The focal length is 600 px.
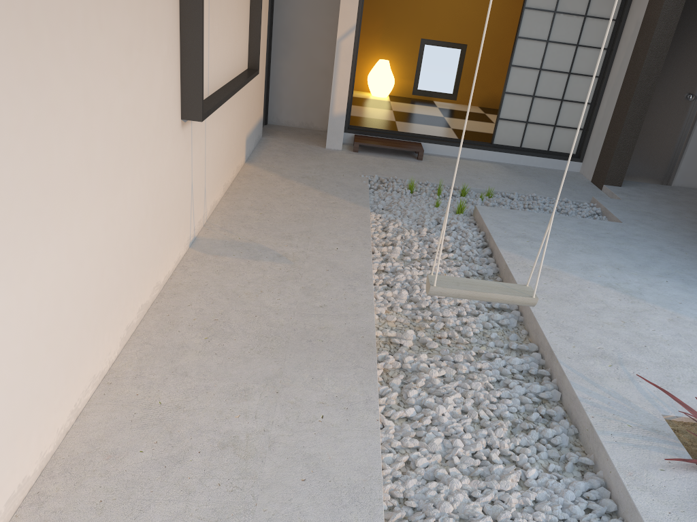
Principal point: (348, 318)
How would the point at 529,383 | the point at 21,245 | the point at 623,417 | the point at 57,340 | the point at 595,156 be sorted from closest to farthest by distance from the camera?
the point at 21,245
the point at 57,340
the point at 623,417
the point at 529,383
the point at 595,156

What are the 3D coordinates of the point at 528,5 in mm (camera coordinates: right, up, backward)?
(1732, 3005, -5781)

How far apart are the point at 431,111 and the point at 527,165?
6.79 feet

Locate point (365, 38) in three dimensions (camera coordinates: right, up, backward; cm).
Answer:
(23, 391, -839)

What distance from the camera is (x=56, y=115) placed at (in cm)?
171

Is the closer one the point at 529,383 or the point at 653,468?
the point at 653,468

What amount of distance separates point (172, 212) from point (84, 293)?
3.60 feet

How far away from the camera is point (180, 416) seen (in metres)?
2.19

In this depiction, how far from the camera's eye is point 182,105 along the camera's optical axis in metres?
2.98

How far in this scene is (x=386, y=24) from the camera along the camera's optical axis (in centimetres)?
831

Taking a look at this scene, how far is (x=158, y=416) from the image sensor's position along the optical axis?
85.5 inches

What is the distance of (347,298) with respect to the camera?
10.4 feet

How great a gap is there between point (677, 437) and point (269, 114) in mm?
5501

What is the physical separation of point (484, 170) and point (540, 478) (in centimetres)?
441

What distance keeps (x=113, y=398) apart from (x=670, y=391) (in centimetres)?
231

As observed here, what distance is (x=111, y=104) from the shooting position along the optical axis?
6.92 feet

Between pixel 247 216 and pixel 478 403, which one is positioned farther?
pixel 247 216

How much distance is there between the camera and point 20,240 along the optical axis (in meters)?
1.59

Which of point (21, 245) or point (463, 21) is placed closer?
point (21, 245)

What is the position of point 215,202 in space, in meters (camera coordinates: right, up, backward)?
(-0.91, 0.79, -4.12)

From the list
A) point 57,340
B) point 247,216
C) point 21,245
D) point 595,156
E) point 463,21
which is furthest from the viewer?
point 463,21

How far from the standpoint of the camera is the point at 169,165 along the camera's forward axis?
291 centimetres

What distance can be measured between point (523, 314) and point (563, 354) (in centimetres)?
53
